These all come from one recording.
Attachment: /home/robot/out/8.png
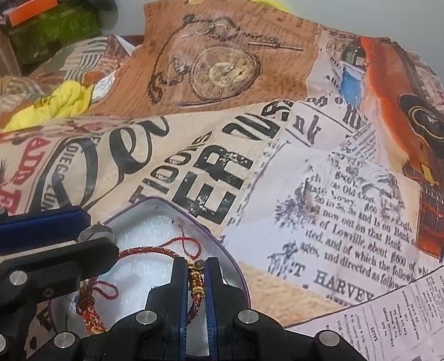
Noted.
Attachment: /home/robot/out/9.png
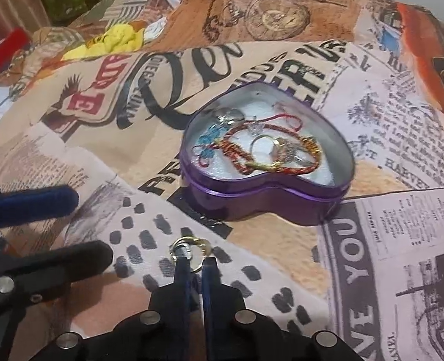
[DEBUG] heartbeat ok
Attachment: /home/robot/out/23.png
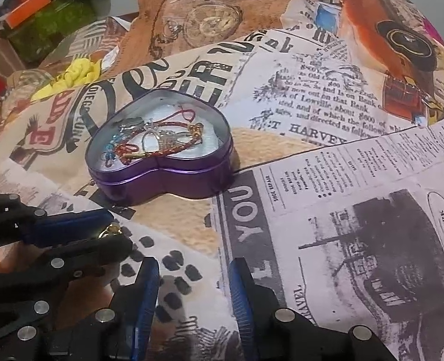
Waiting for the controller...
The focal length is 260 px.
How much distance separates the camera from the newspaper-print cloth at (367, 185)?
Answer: 6 inches
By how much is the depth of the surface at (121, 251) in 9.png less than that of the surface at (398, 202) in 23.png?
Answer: 1 inch
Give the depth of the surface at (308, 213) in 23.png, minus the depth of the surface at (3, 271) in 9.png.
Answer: 4 inches
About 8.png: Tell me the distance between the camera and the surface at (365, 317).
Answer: 5 inches
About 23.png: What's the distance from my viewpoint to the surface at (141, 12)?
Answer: 22 inches
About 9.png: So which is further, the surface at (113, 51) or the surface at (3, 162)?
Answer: The surface at (113, 51)
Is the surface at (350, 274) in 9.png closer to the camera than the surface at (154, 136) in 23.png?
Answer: Yep
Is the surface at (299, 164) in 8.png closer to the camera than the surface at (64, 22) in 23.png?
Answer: Yep
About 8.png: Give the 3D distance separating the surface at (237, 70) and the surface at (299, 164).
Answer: 12 inches
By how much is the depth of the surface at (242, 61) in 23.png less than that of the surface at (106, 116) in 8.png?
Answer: 7 inches
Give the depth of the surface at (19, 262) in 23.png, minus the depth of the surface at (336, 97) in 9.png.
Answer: -3 inches
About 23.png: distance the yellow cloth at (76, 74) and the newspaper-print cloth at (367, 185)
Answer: 24 inches
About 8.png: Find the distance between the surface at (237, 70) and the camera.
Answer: 18 inches
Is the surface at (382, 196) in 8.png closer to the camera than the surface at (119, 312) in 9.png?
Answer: Nope
